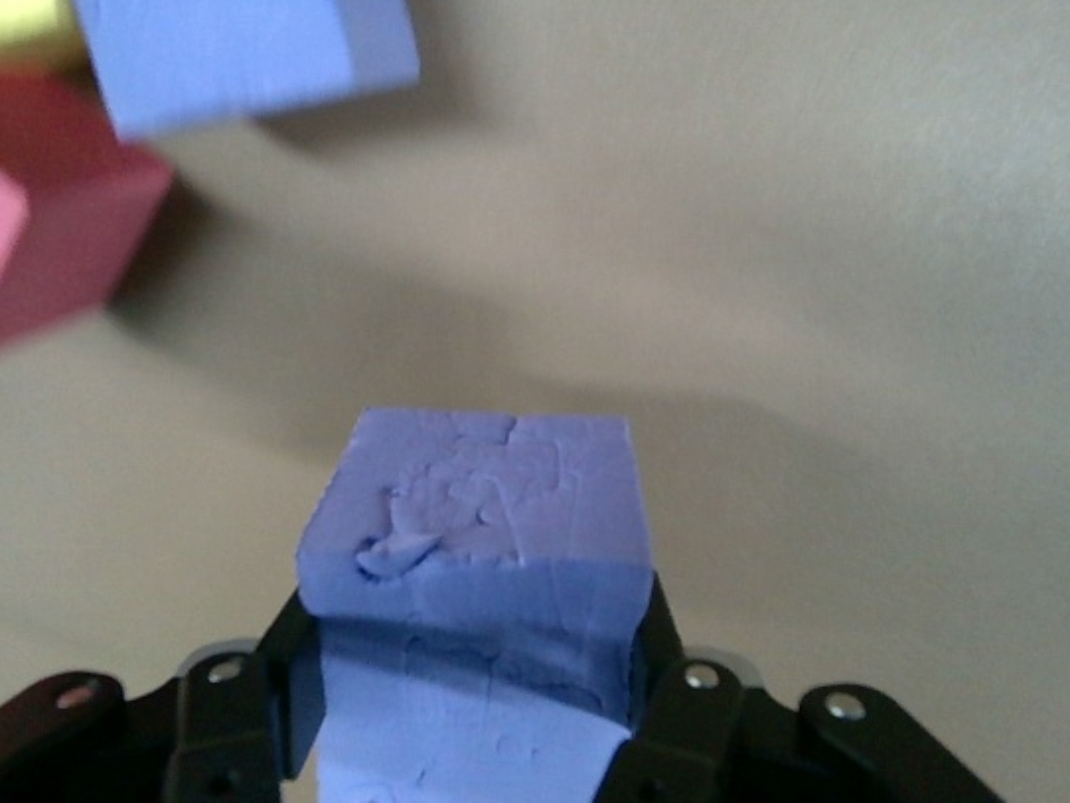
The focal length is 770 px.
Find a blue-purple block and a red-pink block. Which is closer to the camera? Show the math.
Blue-purple block: at (474, 561), depth ≈ 12.7 cm
Red-pink block: at (22, 202), depth ≈ 18.5 cm
Compare the depths: 12.7 < 18.5
Answer: blue-purple block
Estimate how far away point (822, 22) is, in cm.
20.2
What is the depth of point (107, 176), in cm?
21.3
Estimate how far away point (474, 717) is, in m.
0.14
